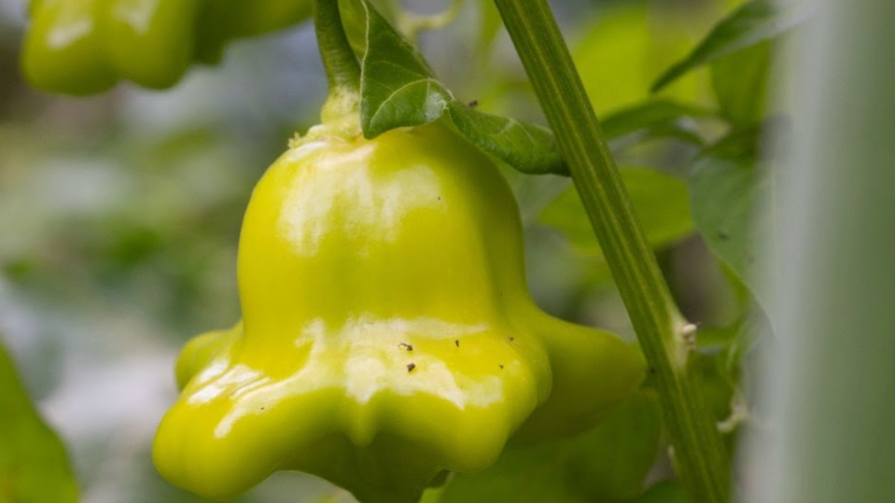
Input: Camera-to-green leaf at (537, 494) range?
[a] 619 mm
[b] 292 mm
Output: b
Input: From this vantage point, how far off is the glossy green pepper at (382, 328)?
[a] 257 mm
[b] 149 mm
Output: a
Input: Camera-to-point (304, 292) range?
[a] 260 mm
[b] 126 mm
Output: a
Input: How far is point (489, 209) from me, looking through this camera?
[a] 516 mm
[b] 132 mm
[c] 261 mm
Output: c
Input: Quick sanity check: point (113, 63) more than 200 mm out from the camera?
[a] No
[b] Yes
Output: b
